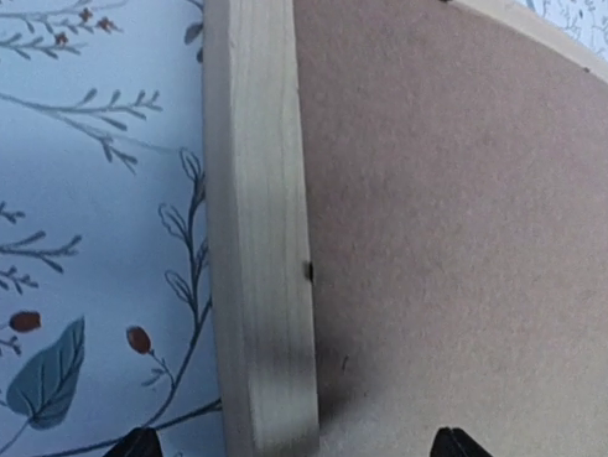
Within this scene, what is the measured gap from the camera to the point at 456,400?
5.29 inches

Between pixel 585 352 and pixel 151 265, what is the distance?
8.32 inches

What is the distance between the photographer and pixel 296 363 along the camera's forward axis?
96 mm

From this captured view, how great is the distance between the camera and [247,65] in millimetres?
96

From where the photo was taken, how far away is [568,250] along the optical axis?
17.4 centimetres

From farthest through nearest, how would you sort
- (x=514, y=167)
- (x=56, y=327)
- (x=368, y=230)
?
(x=514, y=167) > (x=368, y=230) > (x=56, y=327)

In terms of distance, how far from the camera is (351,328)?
0.378ft

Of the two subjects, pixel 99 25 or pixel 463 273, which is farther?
pixel 463 273

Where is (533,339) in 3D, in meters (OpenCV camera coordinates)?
(0.098, 0.047, 0.157)

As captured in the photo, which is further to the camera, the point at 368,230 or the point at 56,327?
the point at 368,230

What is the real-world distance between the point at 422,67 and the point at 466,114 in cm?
2.4

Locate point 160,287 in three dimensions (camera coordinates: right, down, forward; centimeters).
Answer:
(-3.8, 1.6, 10.7)

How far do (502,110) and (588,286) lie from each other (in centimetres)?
10.7

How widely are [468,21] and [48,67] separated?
152 millimetres

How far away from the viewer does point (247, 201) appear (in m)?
0.093

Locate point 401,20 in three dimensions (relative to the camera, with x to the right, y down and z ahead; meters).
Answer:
(0.034, -0.072, 0.132)

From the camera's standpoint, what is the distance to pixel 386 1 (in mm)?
129

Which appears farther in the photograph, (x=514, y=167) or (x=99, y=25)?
(x=514, y=167)

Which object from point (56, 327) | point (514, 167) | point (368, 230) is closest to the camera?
point (56, 327)

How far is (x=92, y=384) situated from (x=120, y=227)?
43 millimetres

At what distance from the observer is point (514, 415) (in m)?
0.151

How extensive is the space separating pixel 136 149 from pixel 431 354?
10.9 centimetres

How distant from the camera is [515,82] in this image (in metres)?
0.161
